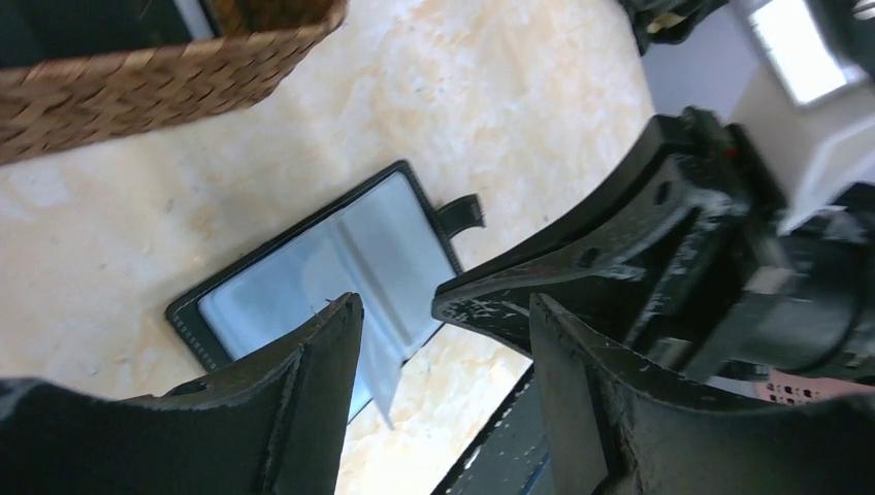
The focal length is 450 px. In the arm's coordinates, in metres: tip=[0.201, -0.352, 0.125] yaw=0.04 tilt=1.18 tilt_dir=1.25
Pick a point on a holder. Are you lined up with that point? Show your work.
Holder: at (330, 268)
Where the gripper would land, going straight down: (307, 312)
Error right in the picture ≈ 0.009 m
Error up in the picture ≈ 0.024 m
Picture right, in the arm's axes = (cos(yaw), sin(yaw)) = (cos(0.04), sin(0.04)) = (0.999, 0.040)
Picture up, in the arm's axes = (-sin(yaw), cos(yaw)) = (-0.040, 0.999)
Move = error right × picture right + error up × picture up = 0.009 × (0.999, 0.040) + 0.024 × (-0.040, 0.999) = (0.008, 0.024) m
Target = tip + move = (0.201, -0.352) + (0.008, 0.024) = (0.209, -0.328) m
Distance to move = √(0.008² + 0.024²) = 0.025 m
Lined up (within 0.02 m)? 0.025 ≥ 0.02, so no
